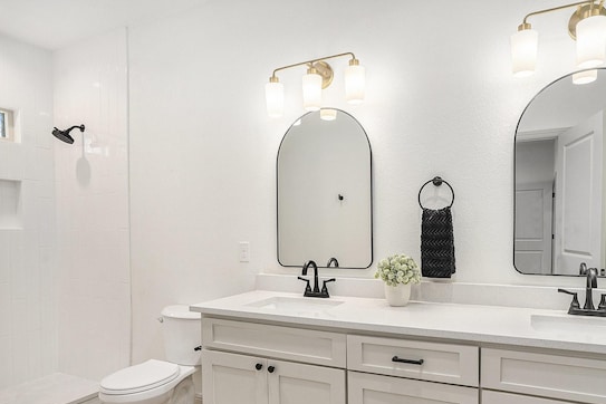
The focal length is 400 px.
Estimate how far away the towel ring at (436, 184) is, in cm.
198.1
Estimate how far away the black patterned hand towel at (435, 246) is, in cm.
193.3
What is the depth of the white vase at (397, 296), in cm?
187.9
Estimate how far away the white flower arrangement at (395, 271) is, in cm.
186.7
